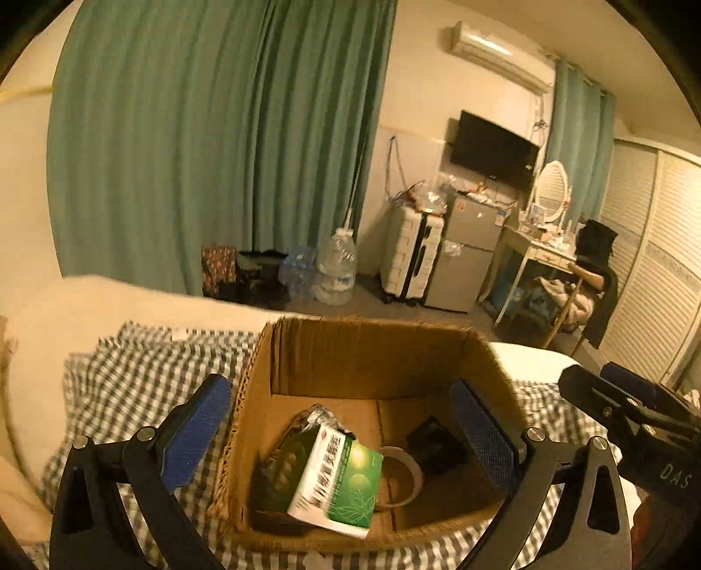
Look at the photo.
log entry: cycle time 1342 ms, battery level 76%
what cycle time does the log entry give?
the cycle time is 1342 ms.

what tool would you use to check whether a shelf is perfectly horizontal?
a spirit level

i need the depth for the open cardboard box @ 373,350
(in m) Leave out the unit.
0.33

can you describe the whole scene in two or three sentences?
it's an indoor room seen through a wide-angle lens, with an open carton resting on a checkered cloth in front. there are long curtains, a suitcase, a small fridge and a dressing table further back. a screen and an air conditioner are mounted on the wall.

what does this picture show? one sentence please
a black two-fingered gripper is held over an open container with a few items in it, in a lived-in bedroom.

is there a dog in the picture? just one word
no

